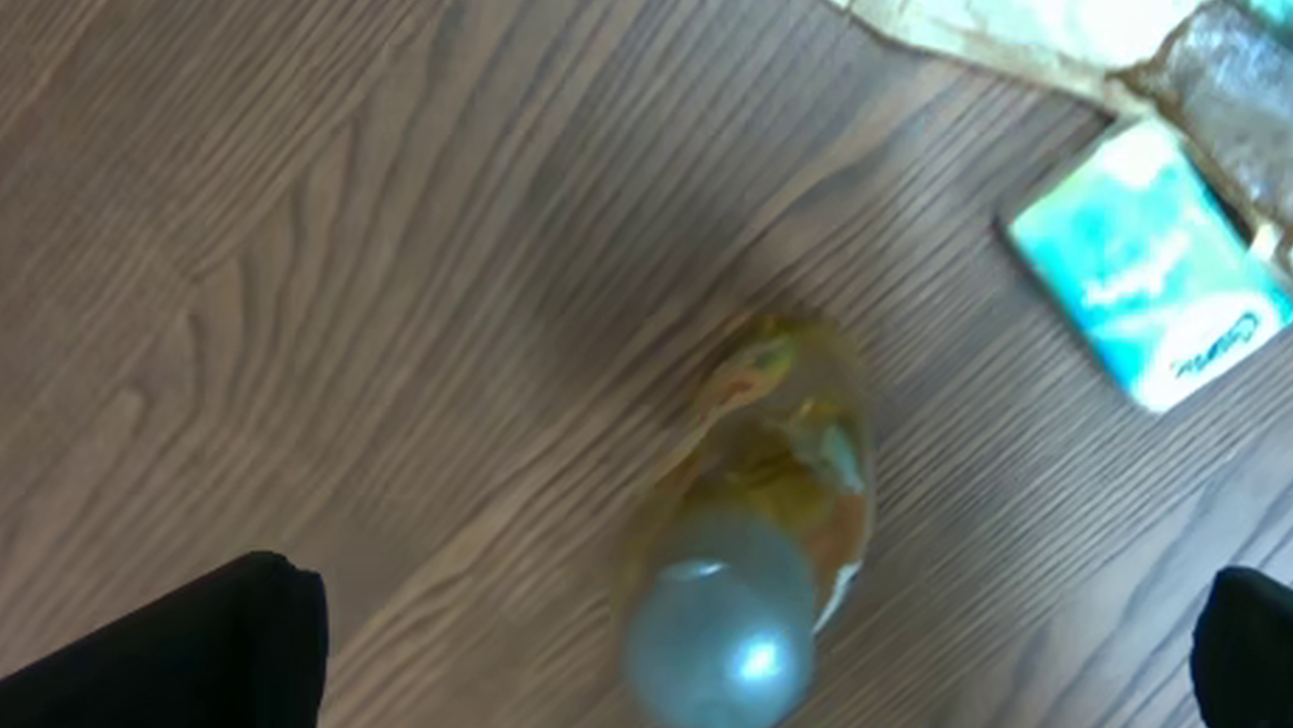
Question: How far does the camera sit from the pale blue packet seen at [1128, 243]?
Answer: The depth is 25.5 centimeters.

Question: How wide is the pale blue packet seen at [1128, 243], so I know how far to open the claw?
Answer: Probably around 4.9 centimeters.

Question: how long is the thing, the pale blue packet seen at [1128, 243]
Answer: It comes to about 7.3 centimeters.

